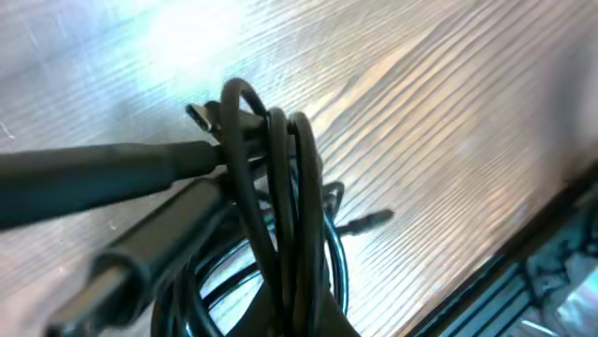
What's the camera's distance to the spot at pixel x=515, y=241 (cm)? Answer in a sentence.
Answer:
The distance from the camera to the spot at pixel x=515, y=241 is 27.7 centimetres.
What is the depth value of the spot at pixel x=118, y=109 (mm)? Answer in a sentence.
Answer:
The spot at pixel x=118, y=109 appears at a camera distance of 160 millimetres.
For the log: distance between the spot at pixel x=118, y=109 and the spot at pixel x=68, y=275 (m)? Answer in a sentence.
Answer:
Taking depth into account, the spot at pixel x=118, y=109 and the spot at pixel x=68, y=275 are 0.094 metres apart.
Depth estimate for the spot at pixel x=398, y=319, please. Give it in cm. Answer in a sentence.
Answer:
Looking through the camera, the spot at pixel x=398, y=319 is about 24.7 centimetres away.
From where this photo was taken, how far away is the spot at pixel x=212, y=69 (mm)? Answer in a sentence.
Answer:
In this image, the depth of the spot at pixel x=212, y=69 is roughly 173 millimetres.
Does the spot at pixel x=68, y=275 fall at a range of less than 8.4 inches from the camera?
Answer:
yes
